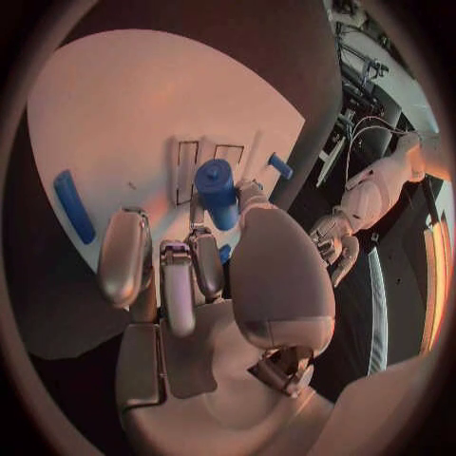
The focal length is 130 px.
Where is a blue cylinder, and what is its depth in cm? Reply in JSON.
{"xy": [285, 171], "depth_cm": 18.7}
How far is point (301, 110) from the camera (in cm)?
18.4
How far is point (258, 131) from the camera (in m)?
0.155
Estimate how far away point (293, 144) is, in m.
0.243
